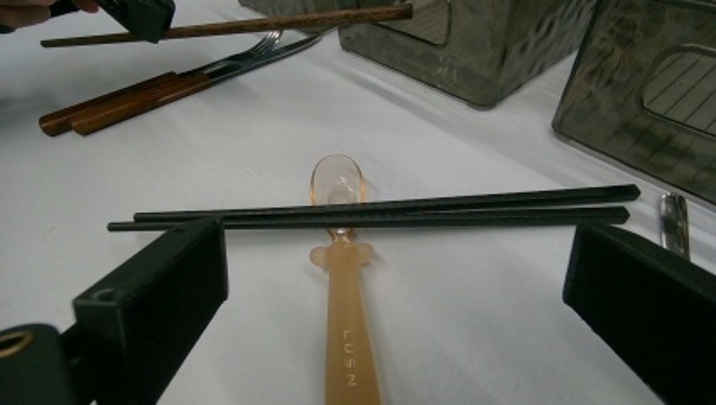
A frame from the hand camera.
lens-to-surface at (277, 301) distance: 0.155 metres
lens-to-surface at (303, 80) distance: 0.278 metres
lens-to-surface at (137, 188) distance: 0.213 metres
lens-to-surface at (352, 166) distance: 0.207 metres
